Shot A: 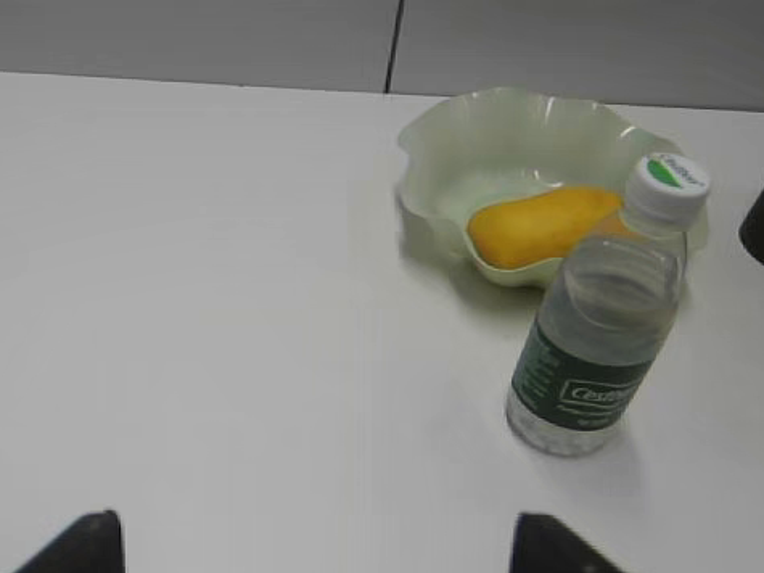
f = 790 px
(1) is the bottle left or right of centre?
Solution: Right
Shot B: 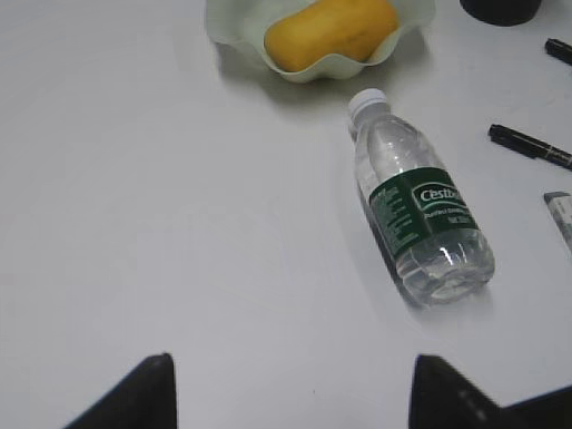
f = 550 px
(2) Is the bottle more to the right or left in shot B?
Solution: Right
